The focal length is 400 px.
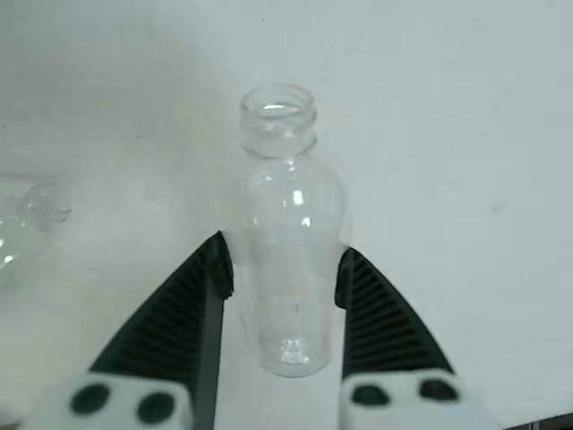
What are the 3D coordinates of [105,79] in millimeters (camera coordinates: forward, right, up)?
(181, -85, 61)

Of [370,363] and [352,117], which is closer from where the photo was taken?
[370,363]

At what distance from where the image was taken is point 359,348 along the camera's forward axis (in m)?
0.083

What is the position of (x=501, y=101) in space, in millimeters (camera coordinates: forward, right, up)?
(202, 103, 56)

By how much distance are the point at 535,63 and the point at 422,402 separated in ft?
0.644

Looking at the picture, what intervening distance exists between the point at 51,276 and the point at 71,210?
38 mm

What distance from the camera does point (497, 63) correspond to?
19.6 cm

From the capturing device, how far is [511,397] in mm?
255

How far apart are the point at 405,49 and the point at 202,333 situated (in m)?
0.163

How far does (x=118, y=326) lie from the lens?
8.50 inches

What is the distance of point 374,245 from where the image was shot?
0.217 meters

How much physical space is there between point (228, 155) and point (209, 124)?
0.054 ft

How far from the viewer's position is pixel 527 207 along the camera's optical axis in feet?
0.718

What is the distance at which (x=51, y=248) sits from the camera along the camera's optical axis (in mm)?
201

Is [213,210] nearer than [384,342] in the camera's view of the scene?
No

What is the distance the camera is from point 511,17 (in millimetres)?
190

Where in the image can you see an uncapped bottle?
(292,197)
